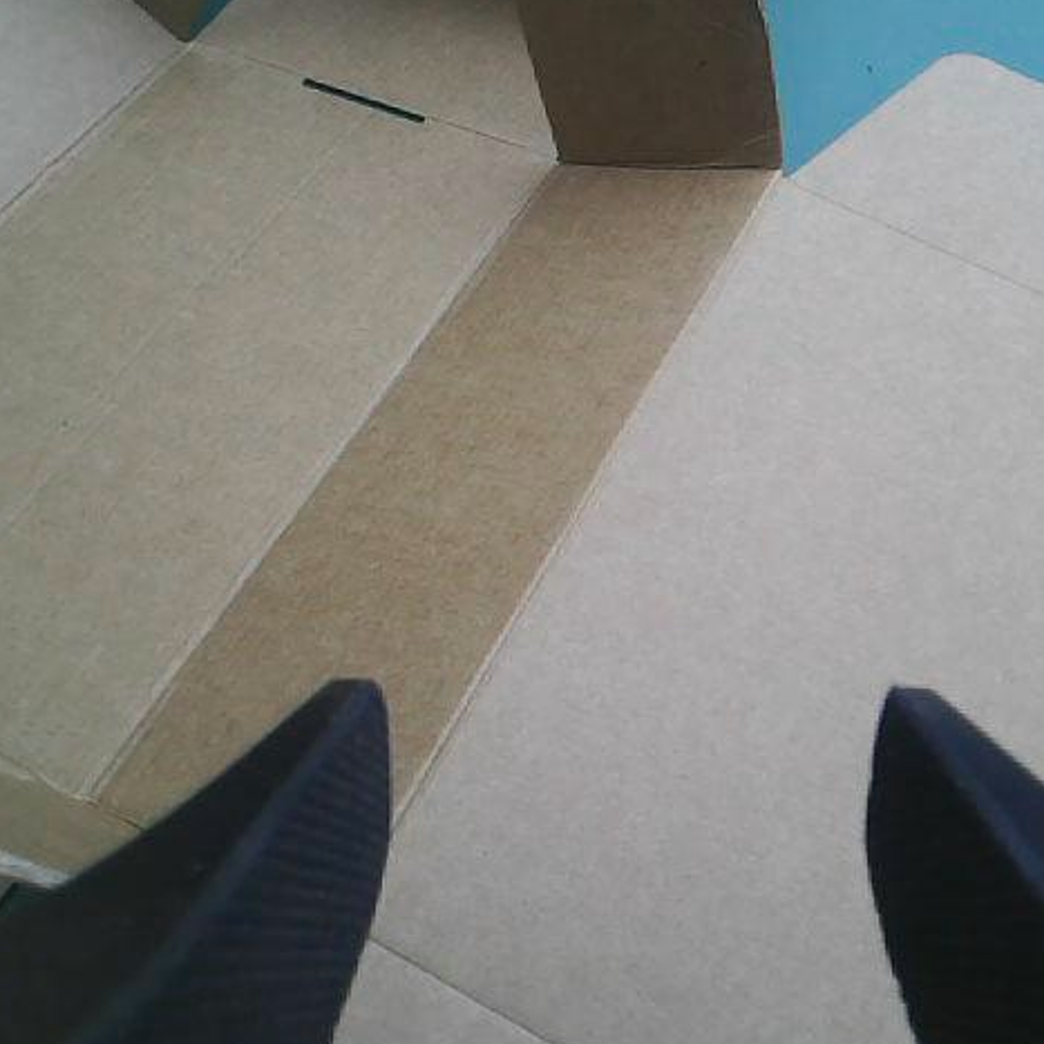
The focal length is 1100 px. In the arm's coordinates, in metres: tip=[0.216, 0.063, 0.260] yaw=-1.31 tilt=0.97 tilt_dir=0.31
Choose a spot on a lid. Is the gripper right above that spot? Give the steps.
Lid: at (933, 477)
Going straight down, the gripper lands at: (656, 1020)
Offset right in the picture ≈ 0.087 m
Offset up in the picture ≈ 0.154 m
Picture right, in the arm's axes = (cos(yaw), sin(yaw)) = (cos(-1.31), sin(-1.31)) = (0.258, -0.966)
Picture up, in the arm's axes = (-sin(yaw), cos(yaw)) = (0.966, 0.258)
Move = offset right × picture right + offset up × picture up = 0.087 × (0.258, -0.966) + 0.154 × (0.966, 0.258) = (0.171, -0.044) m
Target = tip + move = (0.216, 0.063) + (0.171, -0.044) = (0.387, 0.019) m
Length of the move = √(0.171² + (-0.044)²) = 0.177 m
Lined up (within 0.02 m)? 0.177 ≥ 0.02, so no
